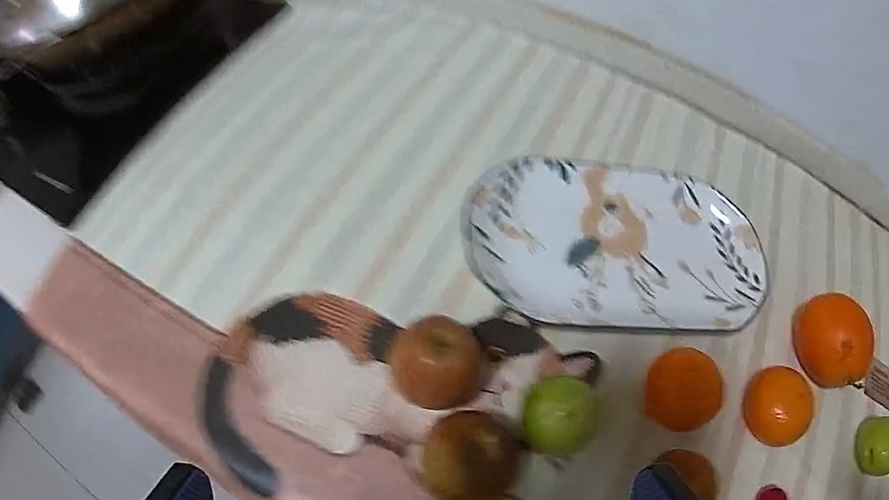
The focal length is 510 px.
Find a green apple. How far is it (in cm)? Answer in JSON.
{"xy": [560, 411], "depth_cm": 30.8}
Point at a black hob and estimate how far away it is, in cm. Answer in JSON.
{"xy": [114, 102], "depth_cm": 48.8}
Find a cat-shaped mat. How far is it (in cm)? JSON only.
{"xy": [315, 377], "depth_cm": 37.1}
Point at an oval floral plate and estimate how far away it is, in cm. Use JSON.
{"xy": [616, 244], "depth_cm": 40.6}
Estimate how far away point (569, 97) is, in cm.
48.1
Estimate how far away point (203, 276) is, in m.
0.404
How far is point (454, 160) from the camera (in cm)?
44.7
